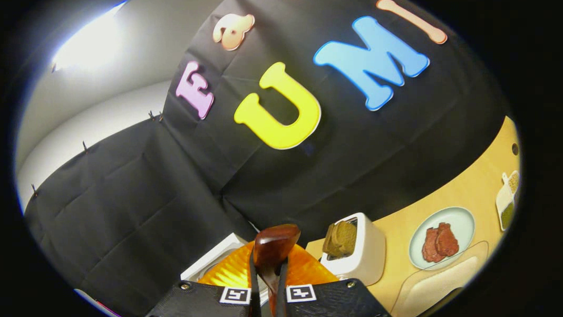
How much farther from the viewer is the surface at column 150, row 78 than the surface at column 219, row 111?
34.5 inches
